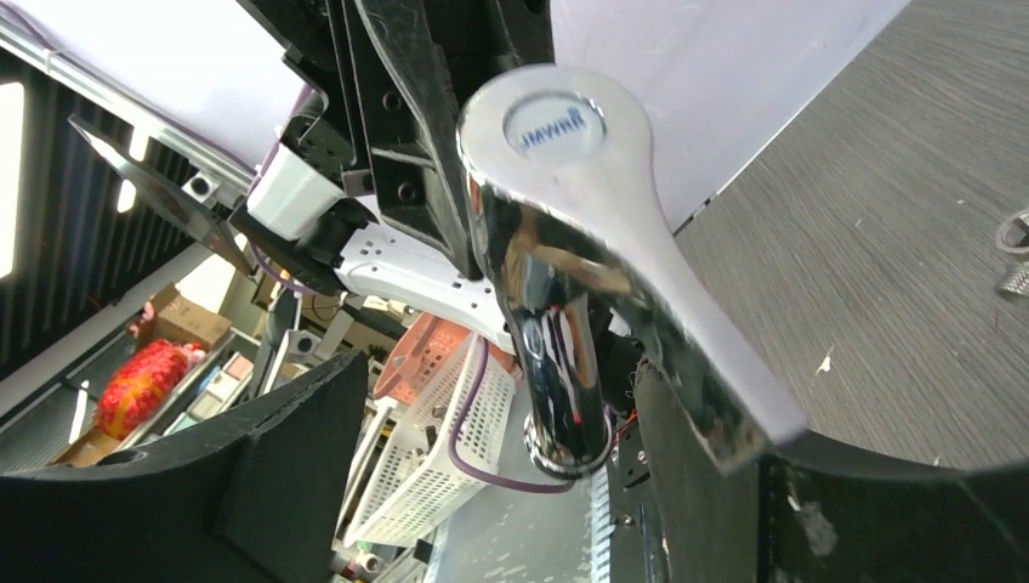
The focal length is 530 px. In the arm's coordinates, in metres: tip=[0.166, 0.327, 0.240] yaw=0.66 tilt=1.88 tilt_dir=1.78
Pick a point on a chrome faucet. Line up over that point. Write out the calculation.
Chrome faucet: pixel (573, 243)
Spot straight below the gripper: below the picture
Offset right in the picture: about 0.047 m
Offset up in the picture: about -0.065 m, after correcting for the viewing angle (in raw pixels, the point is above the landing spot)
Picture right, in the arm's axes = (cos(yaw), sin(yaw)) = (cos(0.66), sin(0.66)) = (0.790, 0.613)
Picture up, in the arm's axes = (-sin(yaw), cos(yaw)) = (-0.613, 0.790)
Move = offset right * picture right + offset up * picture up = 0.047 * (0.790, 0.613) + (-0.065) * (-0.613, 0.790) = (0.077, -0.023) m
Goal = tip + move = (0.166, 0.327) + (0.077, -0.023) = (0.243, 0.304) m
Length of the move = sqrt(0.077^2 + (-0.023)^2) = 0.080 m
Lined up already (within 0.02 m)? 0.080 >= 0.02, so no
